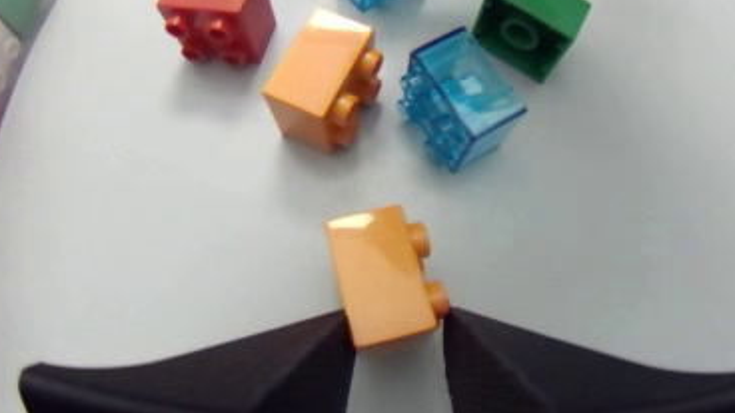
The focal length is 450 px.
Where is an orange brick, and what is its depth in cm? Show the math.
Position in the image: (382, 278)
Edges: (367, 213), (404, 337)
Apparent size = √((404 - 367)² + (337 - 213)²) = 129 px
Actual size ≈ 2.9 cm
Depth = focal length × actual size / apparent size = 450 × 2.9 / 129 = 10.1 cm
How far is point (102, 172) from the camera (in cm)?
13.8
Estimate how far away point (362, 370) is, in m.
0.129
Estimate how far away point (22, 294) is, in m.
0.125
